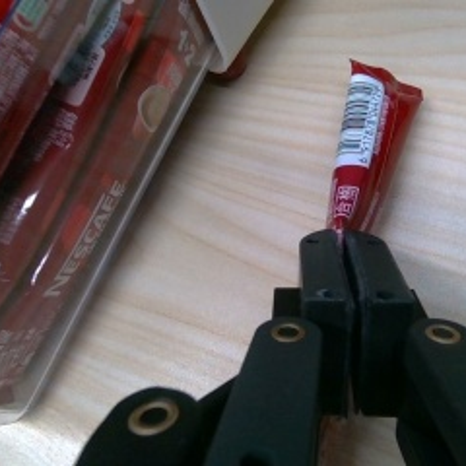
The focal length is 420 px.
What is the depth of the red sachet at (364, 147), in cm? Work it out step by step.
Actual size ~ 1.7 cm
Edges: (339, 143), (398, 153)
Apparent size = sqrt((398 - 339)**2 + (153 - 143)**2) = 60 px
Depth = focal length * actual size / apparent size = 420 * 1.7 / 60 = 11.9 cm
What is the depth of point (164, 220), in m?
0.149
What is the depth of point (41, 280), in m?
0.116
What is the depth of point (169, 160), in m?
0.160
